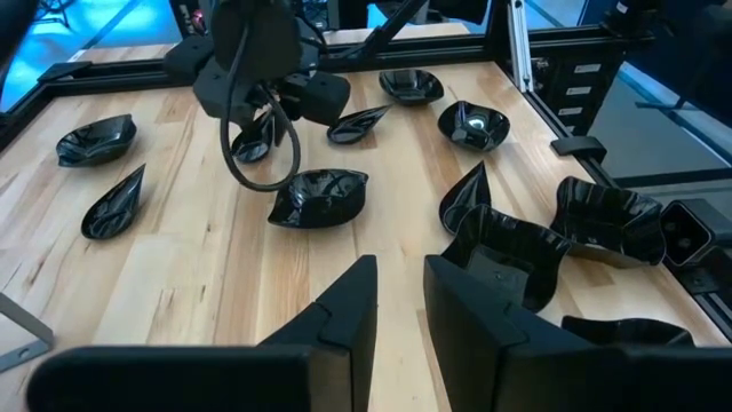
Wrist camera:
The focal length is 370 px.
How far in front of the tool tip does the glossy black teardrop mini plate @ (110, 215) sit along the approach axis, ignoring sideways offset?
A. 25.6cm
B. 56.2cm
A
Say whether the glossy black teardrop mini plate @ (110, 215) is left of the gripper.
A. Yes
B. No
A
